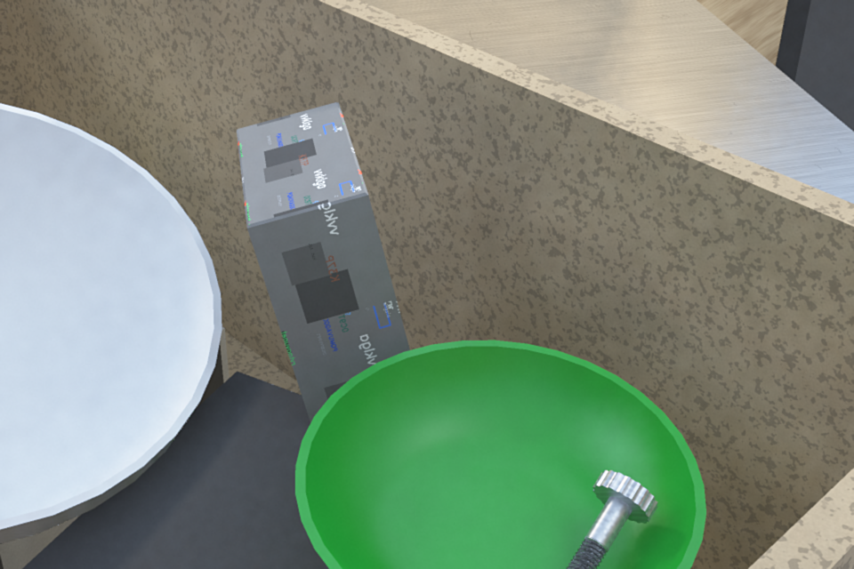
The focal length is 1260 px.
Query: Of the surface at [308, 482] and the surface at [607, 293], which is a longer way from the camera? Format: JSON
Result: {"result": "surface at [607, 293]"}
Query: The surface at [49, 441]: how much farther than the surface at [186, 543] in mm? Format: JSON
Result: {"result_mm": 73}
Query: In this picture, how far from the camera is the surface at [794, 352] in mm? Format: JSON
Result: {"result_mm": 416}
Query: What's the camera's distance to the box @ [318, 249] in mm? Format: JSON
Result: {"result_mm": 407}
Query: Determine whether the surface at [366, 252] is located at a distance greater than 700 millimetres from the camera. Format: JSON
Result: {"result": false}
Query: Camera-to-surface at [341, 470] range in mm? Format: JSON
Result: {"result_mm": 391}
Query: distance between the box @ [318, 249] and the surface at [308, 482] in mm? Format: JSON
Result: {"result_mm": 78}
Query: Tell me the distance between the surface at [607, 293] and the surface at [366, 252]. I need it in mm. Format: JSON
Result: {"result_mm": 105}
